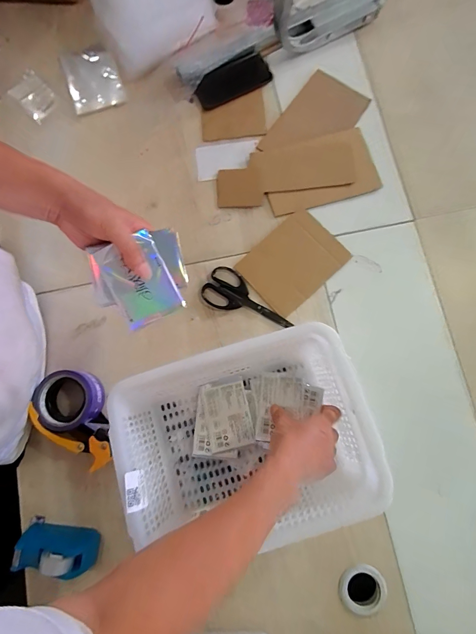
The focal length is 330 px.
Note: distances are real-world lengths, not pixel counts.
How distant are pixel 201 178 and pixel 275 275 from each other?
0.250m

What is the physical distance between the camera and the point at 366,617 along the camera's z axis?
1.748 ft

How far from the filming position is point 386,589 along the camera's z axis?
0.538m

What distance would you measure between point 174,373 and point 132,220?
219 mm

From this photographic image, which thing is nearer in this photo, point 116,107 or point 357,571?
point 357,571

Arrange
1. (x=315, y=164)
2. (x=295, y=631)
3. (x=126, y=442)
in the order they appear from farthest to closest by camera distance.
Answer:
1. (x=315, y=164)
2. (x=295, y=631)
3. (x=126, y=442)

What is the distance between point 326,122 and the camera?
2.260ft

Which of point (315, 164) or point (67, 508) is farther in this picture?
point (315, 164)

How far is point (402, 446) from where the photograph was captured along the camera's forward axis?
22.39 inches

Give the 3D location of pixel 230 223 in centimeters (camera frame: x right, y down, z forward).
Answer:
(-1.4, -18.4, 65.5)

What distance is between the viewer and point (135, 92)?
2.326 ft

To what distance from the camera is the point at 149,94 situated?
708 millimetres

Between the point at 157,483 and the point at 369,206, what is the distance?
62.4 cm

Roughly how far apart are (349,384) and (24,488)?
0.562 m

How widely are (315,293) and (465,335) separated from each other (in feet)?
0.907

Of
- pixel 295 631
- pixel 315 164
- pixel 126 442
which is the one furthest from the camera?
pixel 315 164

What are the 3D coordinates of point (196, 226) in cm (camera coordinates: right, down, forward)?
(-8.1, -17.7, 65.5)

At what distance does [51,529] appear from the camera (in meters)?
0.557

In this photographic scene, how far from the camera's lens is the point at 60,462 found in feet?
1.901

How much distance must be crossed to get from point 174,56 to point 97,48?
0.581 ft

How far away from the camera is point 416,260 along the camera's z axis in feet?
2.096

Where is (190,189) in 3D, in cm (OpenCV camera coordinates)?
(-9.6, -25.7, 67.1)
